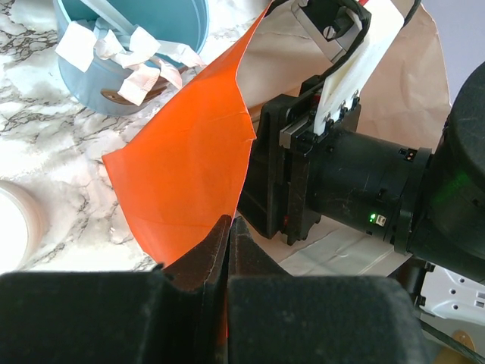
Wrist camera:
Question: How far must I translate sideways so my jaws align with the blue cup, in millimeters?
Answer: 57 mm to the left, more or less.

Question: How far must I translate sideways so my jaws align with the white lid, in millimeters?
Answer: 186 mm to the left, more or less.

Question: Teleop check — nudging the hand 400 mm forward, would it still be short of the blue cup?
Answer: nope

